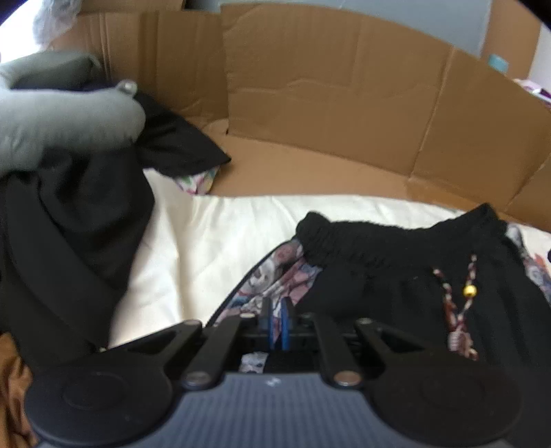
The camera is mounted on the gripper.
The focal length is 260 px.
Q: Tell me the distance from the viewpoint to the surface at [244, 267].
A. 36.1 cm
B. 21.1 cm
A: B.
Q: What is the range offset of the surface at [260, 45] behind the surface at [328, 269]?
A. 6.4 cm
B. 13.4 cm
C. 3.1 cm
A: A.
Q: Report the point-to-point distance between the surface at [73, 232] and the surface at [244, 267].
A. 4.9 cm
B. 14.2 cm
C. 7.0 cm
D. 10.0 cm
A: B.
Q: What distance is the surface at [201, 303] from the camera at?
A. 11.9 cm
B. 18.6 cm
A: B.
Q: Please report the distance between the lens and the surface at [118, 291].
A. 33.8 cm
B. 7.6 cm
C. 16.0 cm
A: C.
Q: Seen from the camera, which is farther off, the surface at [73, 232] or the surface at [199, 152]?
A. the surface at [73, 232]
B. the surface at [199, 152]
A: B.
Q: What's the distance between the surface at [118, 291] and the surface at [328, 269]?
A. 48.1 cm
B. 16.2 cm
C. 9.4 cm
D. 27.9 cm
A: B.
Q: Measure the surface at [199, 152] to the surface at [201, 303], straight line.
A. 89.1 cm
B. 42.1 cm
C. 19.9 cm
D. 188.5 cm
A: C.
